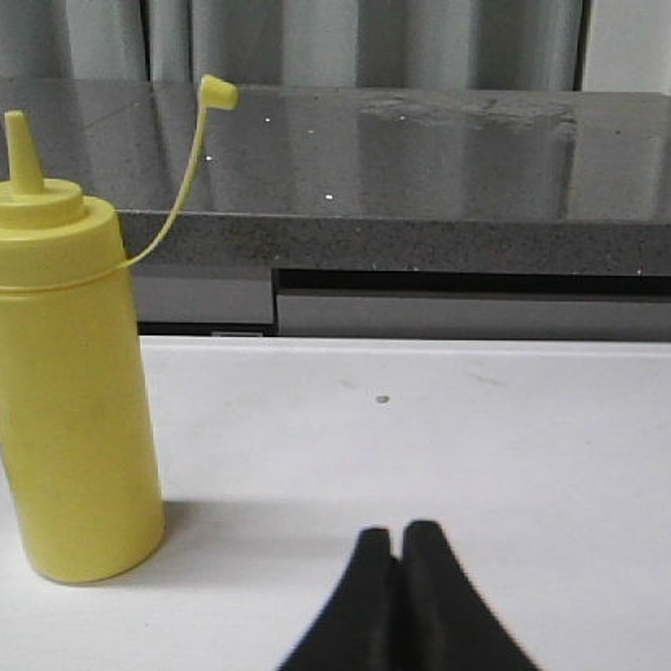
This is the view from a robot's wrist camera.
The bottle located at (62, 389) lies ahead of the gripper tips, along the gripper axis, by 193 millimeters.
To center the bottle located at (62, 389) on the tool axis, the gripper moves 137 millimeters to the left and 47 millimeters down.
